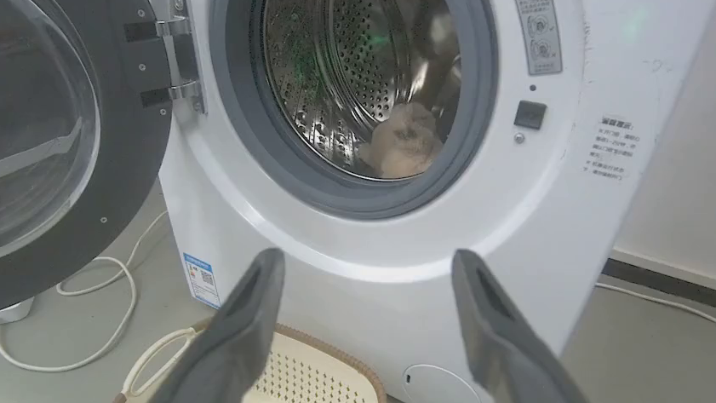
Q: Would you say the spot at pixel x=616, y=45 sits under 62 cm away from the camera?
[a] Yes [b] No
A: [a]
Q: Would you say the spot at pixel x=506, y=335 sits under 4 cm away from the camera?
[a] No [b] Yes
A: [a]
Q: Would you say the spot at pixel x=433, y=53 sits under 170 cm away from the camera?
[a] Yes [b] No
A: [a]
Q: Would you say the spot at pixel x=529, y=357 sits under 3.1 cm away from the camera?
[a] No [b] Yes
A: [a]
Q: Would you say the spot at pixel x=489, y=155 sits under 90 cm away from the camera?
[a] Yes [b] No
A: [a]
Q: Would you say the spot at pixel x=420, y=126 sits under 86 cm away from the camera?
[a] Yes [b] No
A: [a]
